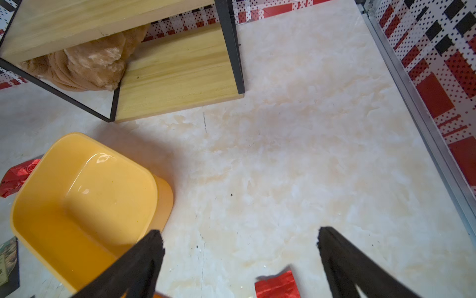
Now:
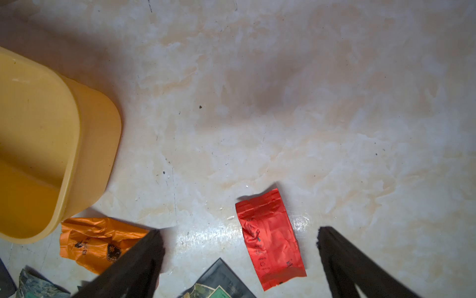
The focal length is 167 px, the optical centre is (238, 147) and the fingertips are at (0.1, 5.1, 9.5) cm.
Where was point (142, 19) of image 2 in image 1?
[199, 135]
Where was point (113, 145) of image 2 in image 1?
[164, 219]
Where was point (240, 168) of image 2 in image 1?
[259, 249]
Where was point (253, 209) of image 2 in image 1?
[270, 290]
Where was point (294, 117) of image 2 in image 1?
[301, 207]
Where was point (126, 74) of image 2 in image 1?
[182, 168]
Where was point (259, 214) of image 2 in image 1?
[275, 296]
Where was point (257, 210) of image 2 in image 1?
[274, 292]
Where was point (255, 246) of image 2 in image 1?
out of view
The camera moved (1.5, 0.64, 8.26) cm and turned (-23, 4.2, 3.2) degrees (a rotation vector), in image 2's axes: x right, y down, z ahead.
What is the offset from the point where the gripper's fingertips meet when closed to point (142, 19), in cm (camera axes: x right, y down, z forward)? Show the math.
In image 1: (199, 135)
Lens distortion: small, but non-square pixels can throw off triangulation
Depth ≈ 20.6 cm
Right of the camera ≈ -11.9 cm
Down from the camera ≈ -14.8 cm
Offset = (right, down, depth) - fingertips = (-11.9, -14.8, 20.6) - (0.1, 5.1, 9.5) = (-12.0, -19.9, 11.1) cm
Between the fingers? no
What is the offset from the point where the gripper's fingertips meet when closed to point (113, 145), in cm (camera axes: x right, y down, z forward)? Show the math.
In image 1: (164, 219)
Lens distortion: small
With the camera's turn undone = (164, 219) rotated by (23, -4.2, -3.2) degrees = (158, 153)
Disparity in x = 158 - 113 = 45 px
Pixels from centre = 158 - 238 = -80 px
Depth = (focal length × move right - pixels from centre × move ahead) / disparity = (167 × 1.5 - (-80) × 8.26) / 45 = (250.5 - (-660.8)) / 45 = 911.3 / 45 = 20.3 cm
Right of the camera = (x - centre x) × depth / focal length = (113 - 238) × 20.3 / 167 = -15.2 cm
Down from the camera = (y - centre y) × depth / focal length = (145 - 147) × 20.3 / 167 = -0.2 cm
Offset = (right, down, depth) - fingertips = (-15.2, -0.2, 20.3) - (0.1, 5.1, 9.5) = (-15.3, -5.3, 10.8) cm
Between the fingers? no
